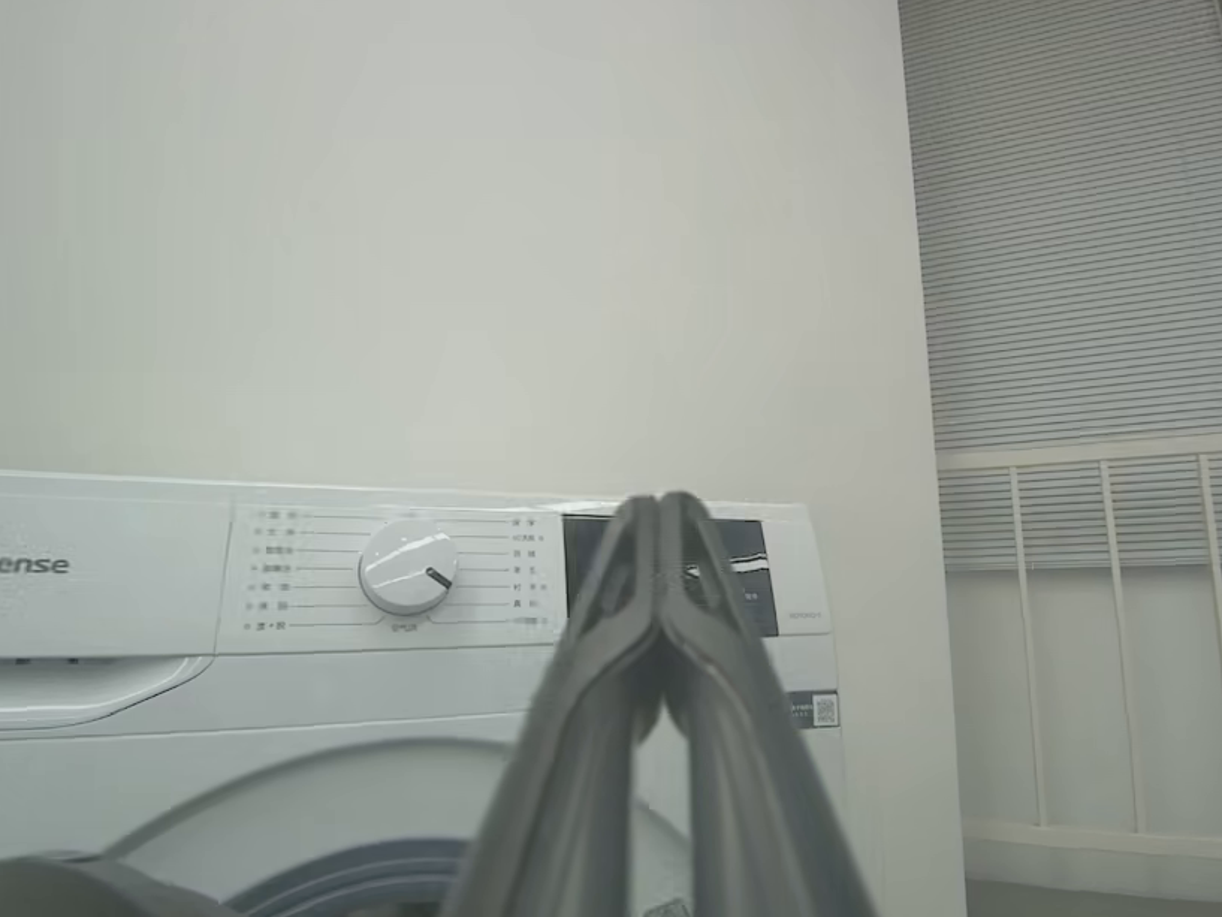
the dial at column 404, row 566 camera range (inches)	17
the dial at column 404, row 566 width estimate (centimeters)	6
